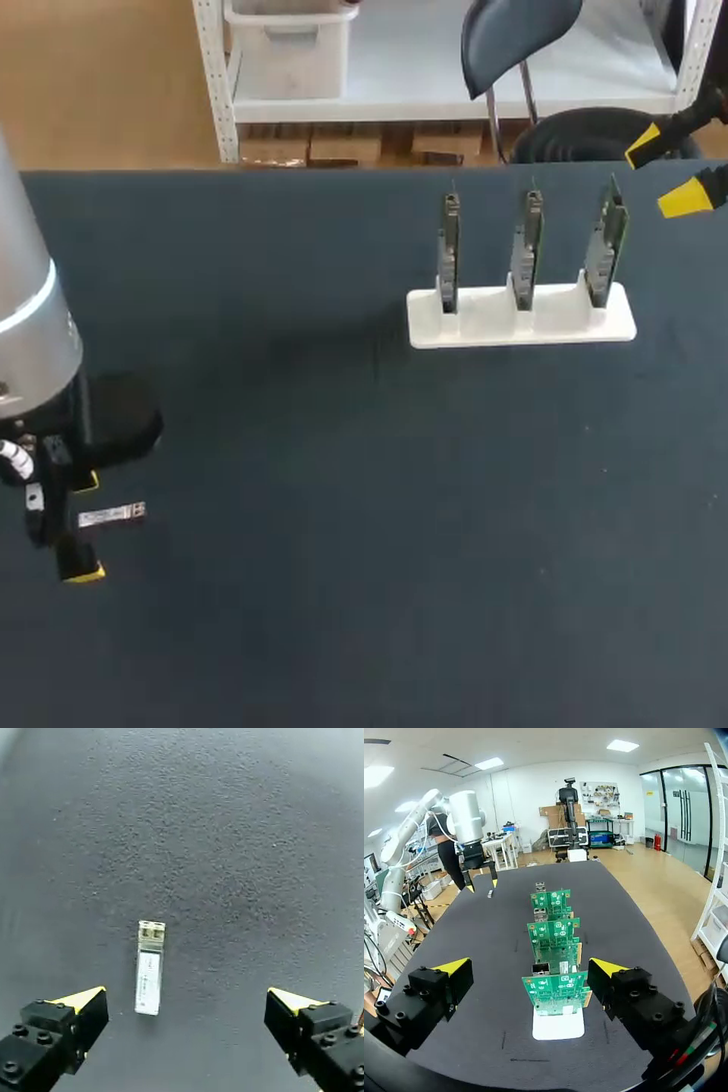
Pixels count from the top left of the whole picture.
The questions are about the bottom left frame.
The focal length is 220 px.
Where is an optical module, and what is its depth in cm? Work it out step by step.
Location: (149, 981)
Edges: (136, 967), (161, 968)
Size in pixels = √((161 - 136)² + (968 - 967)²) = 25 px
Actual size ≈ 1.4 cm
Depth = focal length × actual size / size in pixels = 220 × 1.4 / 25 = 12.3 cm
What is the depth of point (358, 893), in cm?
12.9
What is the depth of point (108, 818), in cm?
12.9
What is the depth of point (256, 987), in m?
0.126
